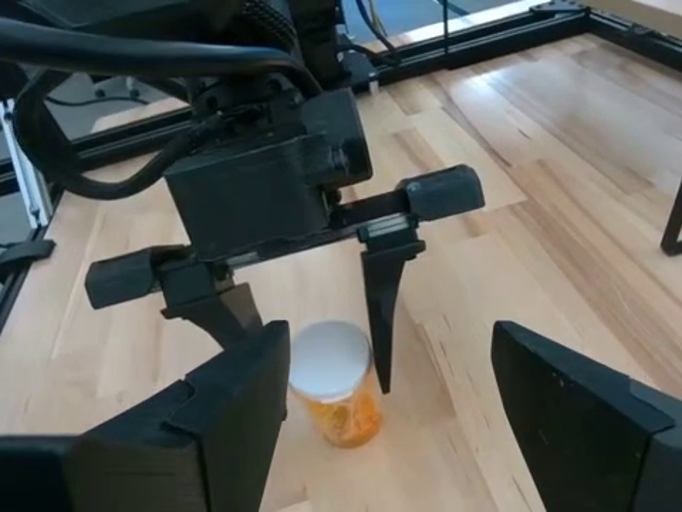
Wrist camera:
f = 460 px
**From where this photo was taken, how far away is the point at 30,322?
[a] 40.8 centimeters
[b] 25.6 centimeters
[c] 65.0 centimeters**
a

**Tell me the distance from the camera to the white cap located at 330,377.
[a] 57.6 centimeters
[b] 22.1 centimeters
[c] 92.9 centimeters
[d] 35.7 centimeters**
b

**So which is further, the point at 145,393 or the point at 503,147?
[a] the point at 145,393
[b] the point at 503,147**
b

